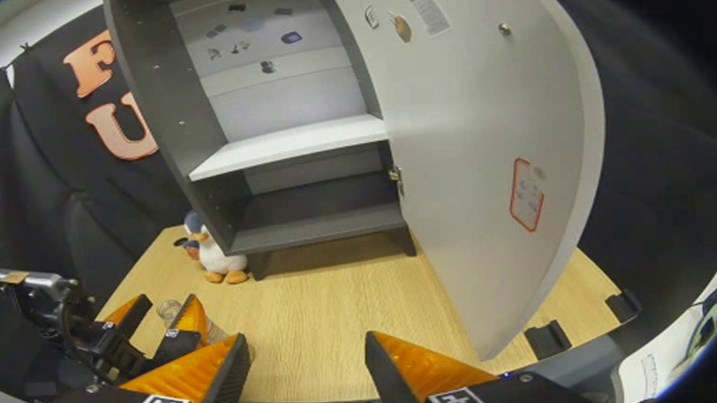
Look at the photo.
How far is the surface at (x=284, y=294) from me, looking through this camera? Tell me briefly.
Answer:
Maybe 53.9 cm.
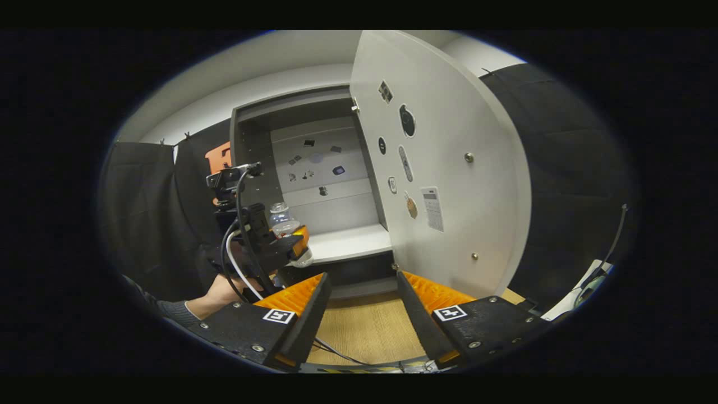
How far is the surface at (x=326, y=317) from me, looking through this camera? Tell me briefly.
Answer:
Maybe 53.3 cm.
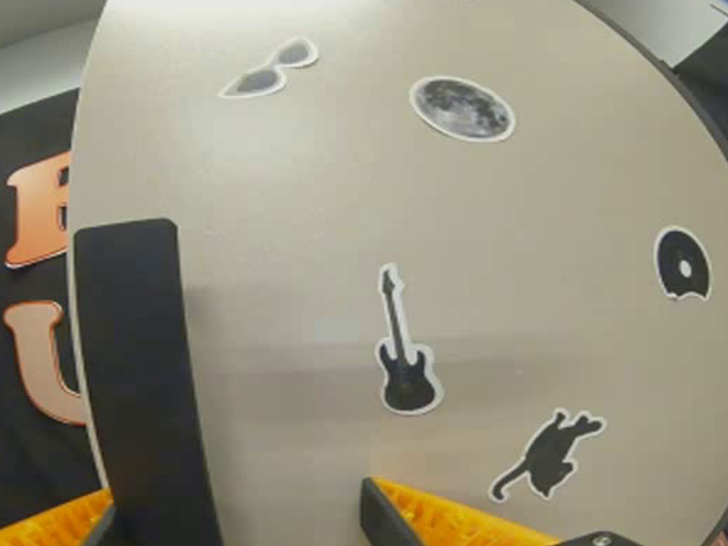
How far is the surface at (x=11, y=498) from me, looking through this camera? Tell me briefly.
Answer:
Maybe 37.7 cm.
